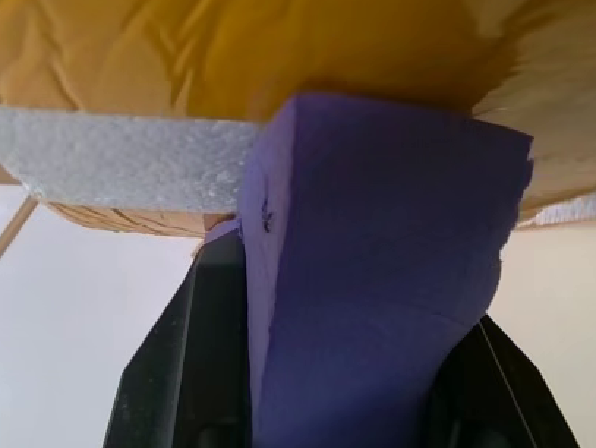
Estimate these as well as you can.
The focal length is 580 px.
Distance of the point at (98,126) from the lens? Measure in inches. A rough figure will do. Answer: 3 inches
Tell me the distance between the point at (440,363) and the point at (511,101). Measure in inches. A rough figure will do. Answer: 1 inch
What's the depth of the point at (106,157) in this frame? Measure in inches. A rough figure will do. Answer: 3 inches
